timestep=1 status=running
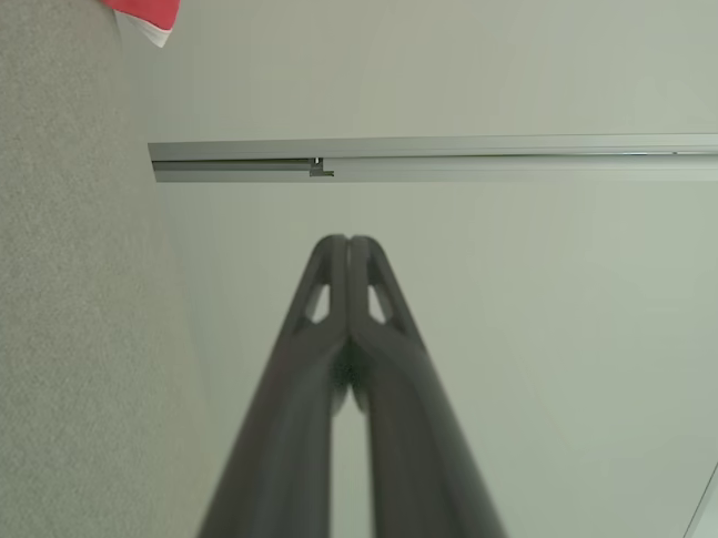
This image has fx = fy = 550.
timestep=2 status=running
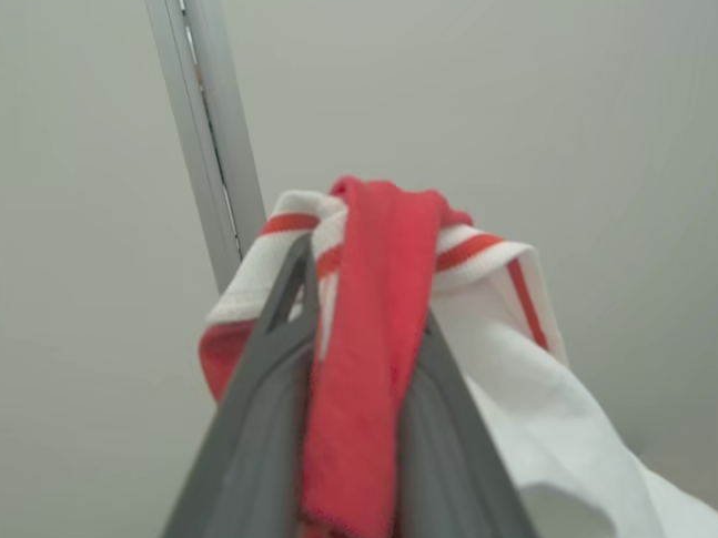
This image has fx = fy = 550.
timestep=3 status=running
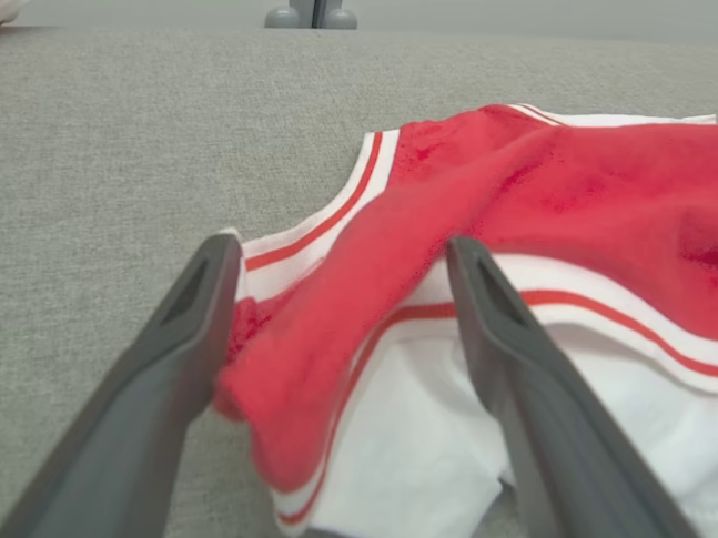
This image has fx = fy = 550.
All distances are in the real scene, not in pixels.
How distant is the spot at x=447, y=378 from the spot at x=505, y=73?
about 25.3 centimeters
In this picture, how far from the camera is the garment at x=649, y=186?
about 16.7 centimeters
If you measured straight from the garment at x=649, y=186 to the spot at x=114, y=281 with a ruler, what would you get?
about 17.6 centimeters
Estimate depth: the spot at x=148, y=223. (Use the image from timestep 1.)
about 40.4 centimeters
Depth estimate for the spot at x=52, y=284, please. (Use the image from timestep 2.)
about 53.3 centimeters
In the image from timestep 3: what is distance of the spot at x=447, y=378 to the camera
about 12.8 centimeters
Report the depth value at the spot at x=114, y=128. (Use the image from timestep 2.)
about 51.6 centimeters
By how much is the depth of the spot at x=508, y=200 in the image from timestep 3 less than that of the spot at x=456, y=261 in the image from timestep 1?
70.8 centimeters
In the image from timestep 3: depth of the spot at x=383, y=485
about 12.1 centimeters
